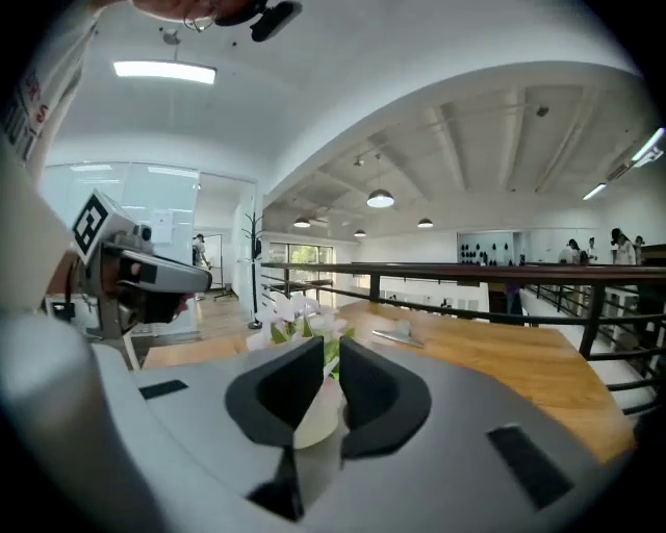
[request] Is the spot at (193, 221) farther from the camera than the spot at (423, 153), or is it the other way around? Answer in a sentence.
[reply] As for the spot at (193, 221) and the spot at (423, 153), the farther away is the spot at (423, 153).
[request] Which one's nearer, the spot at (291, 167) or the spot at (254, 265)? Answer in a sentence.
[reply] Between the spot at (254, 265) and the spot at (291, 167), the nearer to the camera turns out to be the spot at (291, 167).
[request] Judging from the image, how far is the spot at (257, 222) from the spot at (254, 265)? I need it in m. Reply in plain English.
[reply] Straight-line distance, the spot at (257, 222) to the spot at (254, 265): 0.69 m.
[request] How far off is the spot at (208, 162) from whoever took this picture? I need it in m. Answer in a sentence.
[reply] Relative to the camera, the spot at (208, 162) sits at a depth of 1.79 m.
